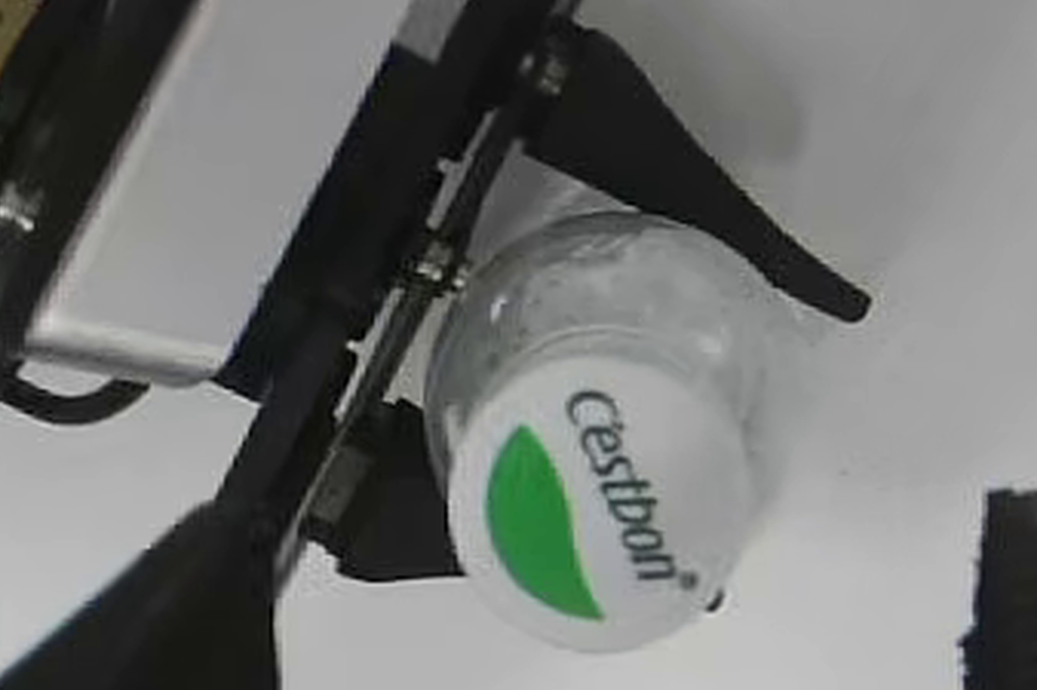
- is the white cap at (602, 489) too wide for a gripper opening of 0.02 metres?
- yes
- I need the image direction: is the white cap at (602, 489) up or down from the bottle in this shot?
- down
